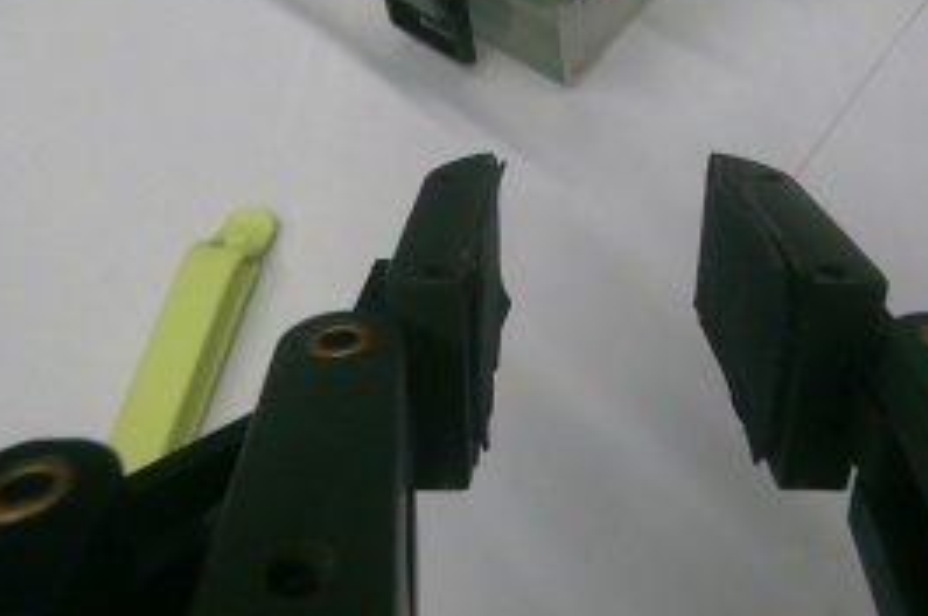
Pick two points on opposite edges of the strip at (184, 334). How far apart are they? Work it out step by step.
Physical span ≈ 1.7 cm
Endpoints: (154, 322), (228, 353)
Span in the image = sqrt((228 - 154)^2 + (353 - 322)^2) = 80 px
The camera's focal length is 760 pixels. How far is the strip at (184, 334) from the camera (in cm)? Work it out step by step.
Depth = focal length * physical span / span in the image = 760 * 1.7 / 80 = 16.1 cm
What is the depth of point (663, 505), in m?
0.140
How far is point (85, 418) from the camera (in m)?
0.164
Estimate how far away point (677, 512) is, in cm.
13.9
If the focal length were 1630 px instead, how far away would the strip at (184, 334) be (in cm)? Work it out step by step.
Depth = focal length * physical span / span in the image = 1630 * 1.7 / 80 = 34.6 cm
